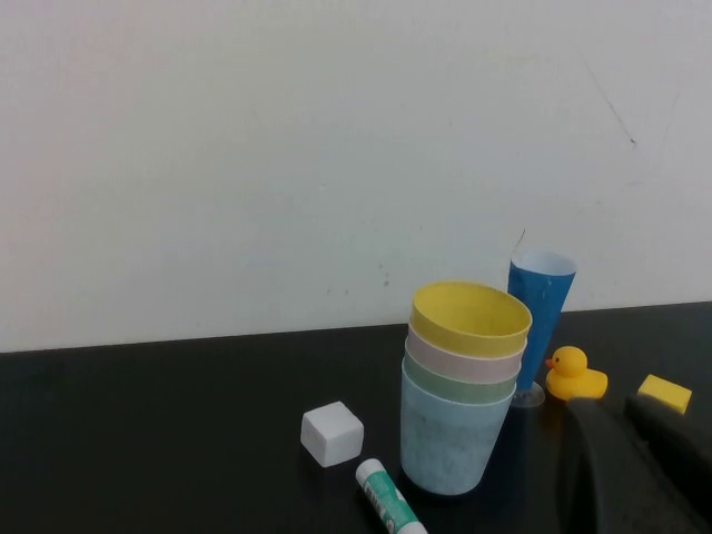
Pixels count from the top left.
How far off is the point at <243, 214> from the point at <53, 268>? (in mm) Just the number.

168

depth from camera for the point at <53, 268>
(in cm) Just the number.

59

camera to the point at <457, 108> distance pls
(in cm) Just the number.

66

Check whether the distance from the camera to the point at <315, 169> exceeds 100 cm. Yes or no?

no

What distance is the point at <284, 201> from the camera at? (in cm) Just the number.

64

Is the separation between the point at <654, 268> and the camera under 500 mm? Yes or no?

no

